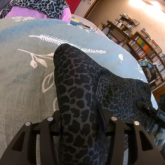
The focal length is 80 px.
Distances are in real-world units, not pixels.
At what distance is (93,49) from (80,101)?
0.268 metres

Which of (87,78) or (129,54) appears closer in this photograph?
(87,78)

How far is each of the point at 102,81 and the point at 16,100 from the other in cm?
16.9

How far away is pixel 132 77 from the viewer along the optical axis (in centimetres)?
39.2

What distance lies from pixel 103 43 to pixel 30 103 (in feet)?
1.360

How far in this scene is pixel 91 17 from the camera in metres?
3.686

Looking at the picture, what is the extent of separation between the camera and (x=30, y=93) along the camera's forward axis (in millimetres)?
114

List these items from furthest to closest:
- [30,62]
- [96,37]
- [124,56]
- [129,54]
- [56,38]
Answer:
[129,54]
[124,56]
[96,37]
[56,38]
[30,62]

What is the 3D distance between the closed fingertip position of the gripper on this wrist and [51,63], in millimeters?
115

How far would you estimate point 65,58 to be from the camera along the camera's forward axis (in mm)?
117

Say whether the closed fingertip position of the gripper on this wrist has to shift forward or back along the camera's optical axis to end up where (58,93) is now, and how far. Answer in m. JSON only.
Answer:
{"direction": "back", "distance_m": 0.032}

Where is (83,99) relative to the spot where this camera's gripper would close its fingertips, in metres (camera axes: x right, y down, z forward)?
(0.002, -0.018, -0.042)

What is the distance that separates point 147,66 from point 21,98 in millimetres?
2058

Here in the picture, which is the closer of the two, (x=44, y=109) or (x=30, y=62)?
(x=44, y=109)

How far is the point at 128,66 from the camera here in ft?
1.404

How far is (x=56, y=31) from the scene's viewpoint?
0.238 meters

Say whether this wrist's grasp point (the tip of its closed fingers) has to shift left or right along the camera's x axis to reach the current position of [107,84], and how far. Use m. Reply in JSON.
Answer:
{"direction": "right", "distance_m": 0.056}

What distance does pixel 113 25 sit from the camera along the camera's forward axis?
7.018 ft

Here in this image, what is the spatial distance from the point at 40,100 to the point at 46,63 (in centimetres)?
8.8

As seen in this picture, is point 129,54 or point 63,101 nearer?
point 63,101

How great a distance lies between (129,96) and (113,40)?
286.9cm

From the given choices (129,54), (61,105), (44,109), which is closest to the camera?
(61,105)

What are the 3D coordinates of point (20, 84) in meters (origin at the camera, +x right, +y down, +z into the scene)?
(-0.112, 0.003, 0.110)

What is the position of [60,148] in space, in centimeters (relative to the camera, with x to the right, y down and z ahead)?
(-2.4, 7.3, 6.1)

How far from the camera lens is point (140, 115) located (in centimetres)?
15.7

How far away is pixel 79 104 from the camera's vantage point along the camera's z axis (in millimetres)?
84

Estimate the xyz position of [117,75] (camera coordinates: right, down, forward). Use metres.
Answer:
(0.150, -0.032, 0.305)
